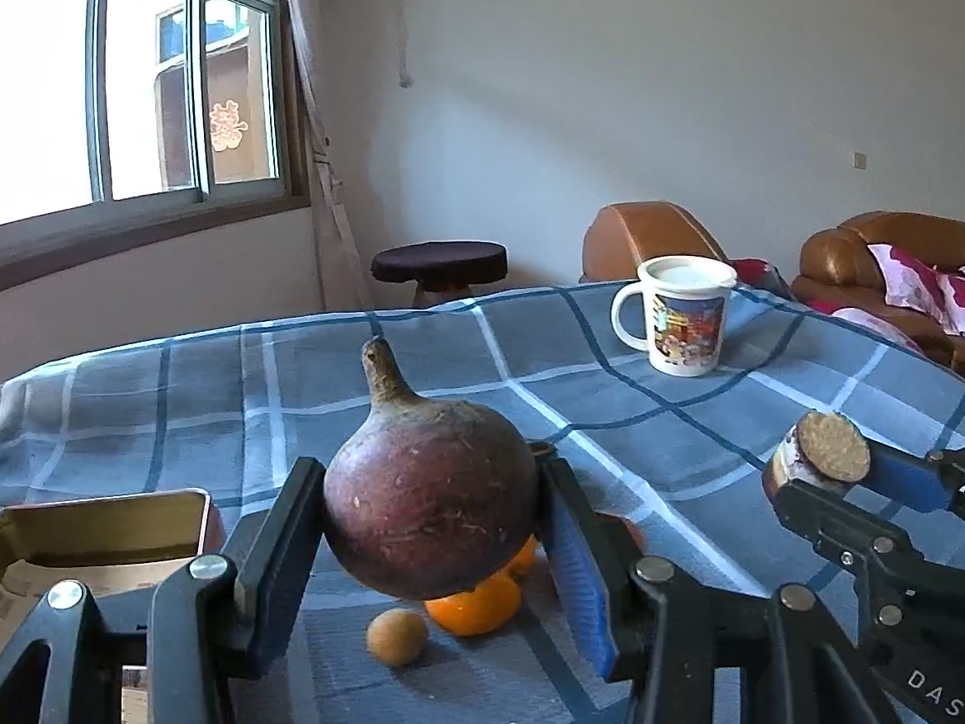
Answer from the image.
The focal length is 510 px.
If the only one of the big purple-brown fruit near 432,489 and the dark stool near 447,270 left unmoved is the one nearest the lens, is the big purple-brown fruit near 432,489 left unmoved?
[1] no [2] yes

[2]

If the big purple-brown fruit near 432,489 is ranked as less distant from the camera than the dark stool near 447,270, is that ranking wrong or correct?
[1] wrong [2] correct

[2]

